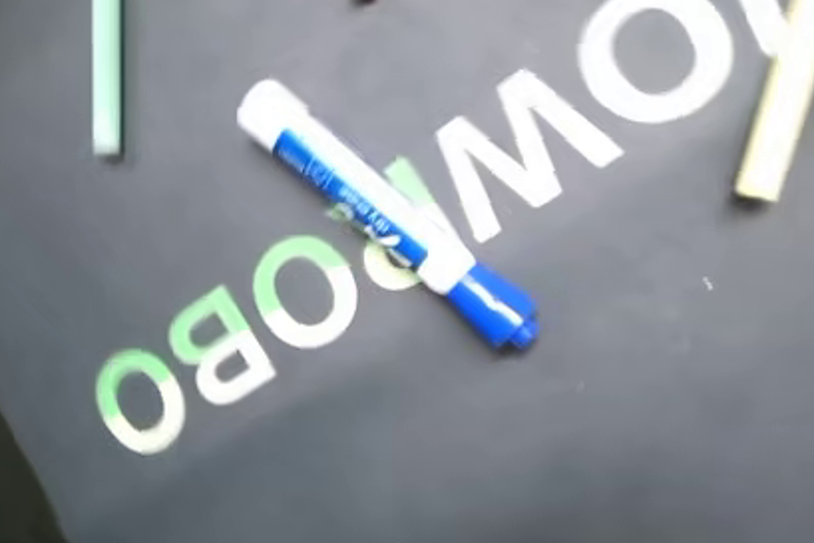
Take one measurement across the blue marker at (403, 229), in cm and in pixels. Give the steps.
Physical span ≈ 12.1 cm
Edges: (247, 96), (531, 339)
Span in pixels = √((531 - 247)² + (339 - 96)²) = 374 px
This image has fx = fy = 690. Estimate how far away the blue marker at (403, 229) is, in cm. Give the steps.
Distance = focal length × physical span / span in pixels = 690 × 12.1 / 374 = 22.3 cm
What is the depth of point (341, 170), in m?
0.222
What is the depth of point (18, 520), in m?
1.171
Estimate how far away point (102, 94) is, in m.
0.256
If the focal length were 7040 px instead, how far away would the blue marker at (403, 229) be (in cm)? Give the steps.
Distance = focal length × physical span / span in pixels = 7040 × 12.1 / 374 = 227.8 cm
